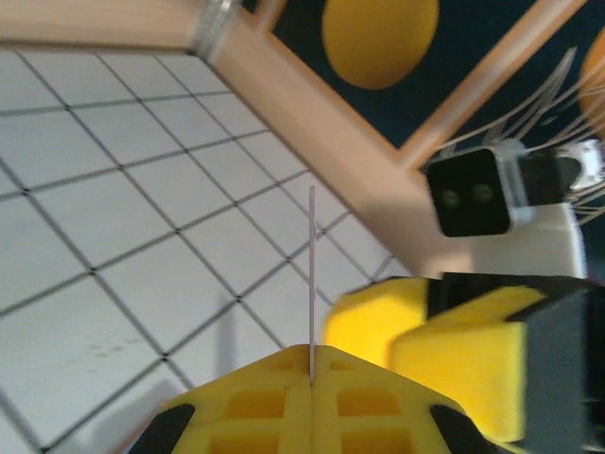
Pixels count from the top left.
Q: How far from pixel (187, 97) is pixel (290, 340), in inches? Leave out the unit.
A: 15.9
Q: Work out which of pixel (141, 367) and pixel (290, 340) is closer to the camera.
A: pixel (141, 367)
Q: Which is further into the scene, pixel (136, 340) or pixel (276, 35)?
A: pixel (276, 35)
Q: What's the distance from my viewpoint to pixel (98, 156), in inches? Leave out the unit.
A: 16.2
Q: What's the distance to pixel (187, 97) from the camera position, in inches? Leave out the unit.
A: 22.8
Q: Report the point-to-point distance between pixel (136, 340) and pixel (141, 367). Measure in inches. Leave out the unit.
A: 0.9
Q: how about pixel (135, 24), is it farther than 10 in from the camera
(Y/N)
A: Y
